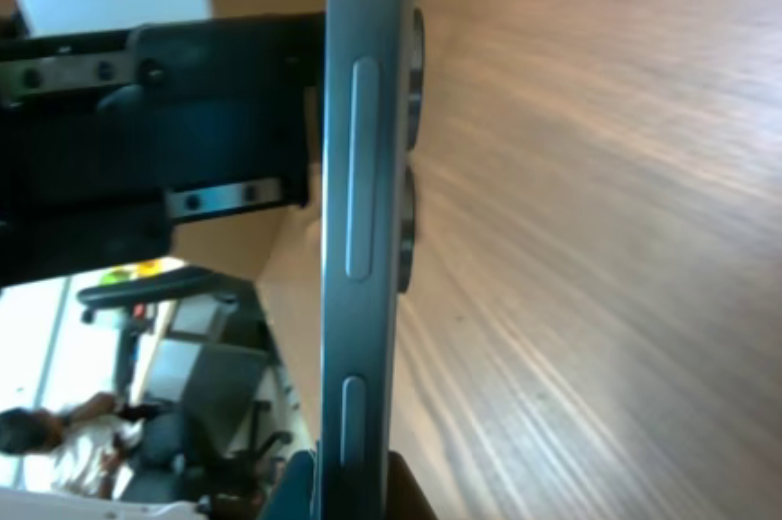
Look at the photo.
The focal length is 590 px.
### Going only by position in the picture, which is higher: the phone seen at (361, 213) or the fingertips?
the phone seen at (361, 213)

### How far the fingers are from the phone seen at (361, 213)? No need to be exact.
53 mm

